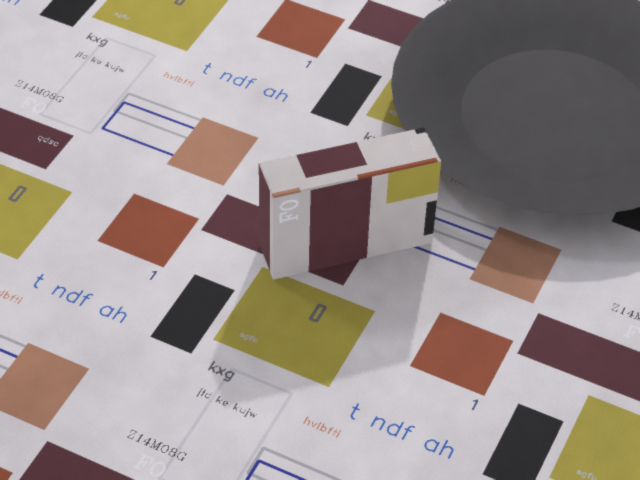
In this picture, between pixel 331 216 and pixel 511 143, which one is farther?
pixel 511 143

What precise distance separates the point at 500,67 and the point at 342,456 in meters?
0.284

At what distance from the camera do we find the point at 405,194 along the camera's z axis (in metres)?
0.851

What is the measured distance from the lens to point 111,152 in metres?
0.927

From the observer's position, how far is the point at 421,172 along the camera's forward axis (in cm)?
84.2

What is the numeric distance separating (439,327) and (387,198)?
70 mm

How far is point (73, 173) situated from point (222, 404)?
17.6 cm

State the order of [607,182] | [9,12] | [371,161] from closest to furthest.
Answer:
1. [371,161]
2. [607,182]
3. [9,12]

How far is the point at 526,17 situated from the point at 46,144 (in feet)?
0.951

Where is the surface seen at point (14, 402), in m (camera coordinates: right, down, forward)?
(-0.148, 0.079, 0.814)

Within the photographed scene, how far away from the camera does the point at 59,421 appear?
808 mm

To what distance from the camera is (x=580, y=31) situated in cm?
98.6

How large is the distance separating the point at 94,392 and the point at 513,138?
279 millimetres

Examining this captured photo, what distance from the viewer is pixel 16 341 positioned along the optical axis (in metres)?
0.839

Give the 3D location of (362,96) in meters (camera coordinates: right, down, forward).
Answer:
(0.024, -0.082, 0.960)

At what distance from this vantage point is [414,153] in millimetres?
843

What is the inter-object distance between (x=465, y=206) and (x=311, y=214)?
0.348ft

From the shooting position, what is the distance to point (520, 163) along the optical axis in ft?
3.026

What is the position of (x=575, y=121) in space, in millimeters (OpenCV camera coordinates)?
(144, -67, 945)

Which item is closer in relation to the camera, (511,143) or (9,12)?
(511,143)

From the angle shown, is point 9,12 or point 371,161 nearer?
point 371,161

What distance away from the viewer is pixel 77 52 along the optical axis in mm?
980

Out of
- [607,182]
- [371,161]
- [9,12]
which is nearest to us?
[371,161]
